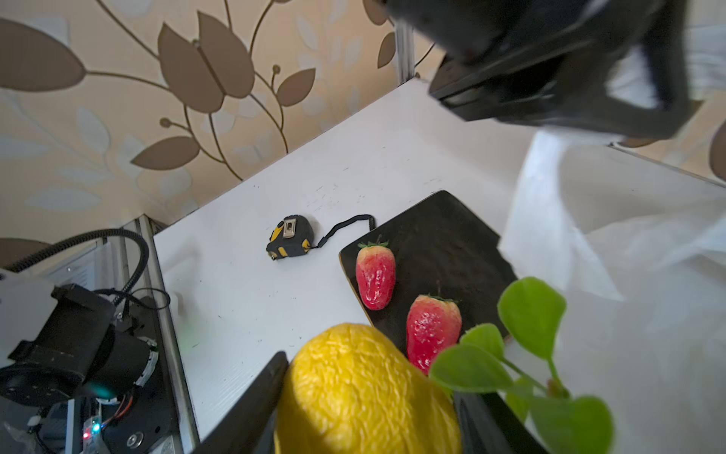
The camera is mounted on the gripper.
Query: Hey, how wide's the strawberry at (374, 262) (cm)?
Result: 4.8 cm
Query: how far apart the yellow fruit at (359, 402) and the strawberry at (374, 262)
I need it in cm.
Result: 24.5 cm
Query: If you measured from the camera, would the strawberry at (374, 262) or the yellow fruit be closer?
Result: the yellow fruit
